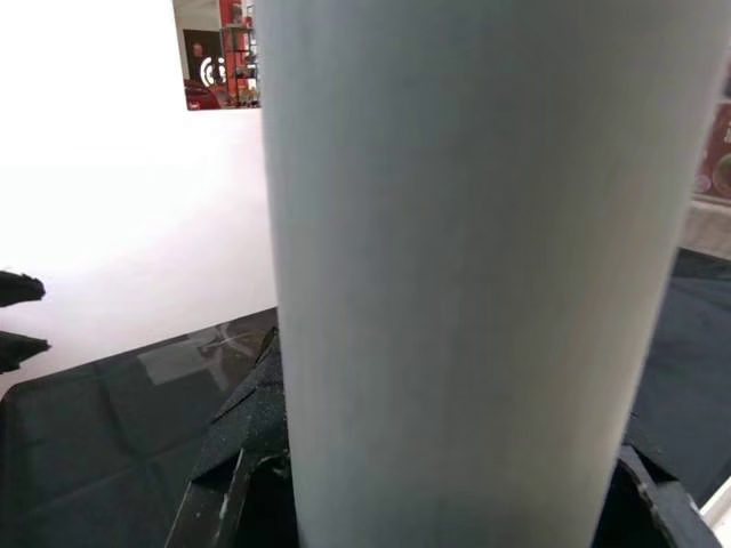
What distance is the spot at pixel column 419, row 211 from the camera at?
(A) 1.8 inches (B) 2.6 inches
A
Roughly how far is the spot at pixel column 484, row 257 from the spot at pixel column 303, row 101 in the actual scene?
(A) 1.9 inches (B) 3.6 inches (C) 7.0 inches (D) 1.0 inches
D
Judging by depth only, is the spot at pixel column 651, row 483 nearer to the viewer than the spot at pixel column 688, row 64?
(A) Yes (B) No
B
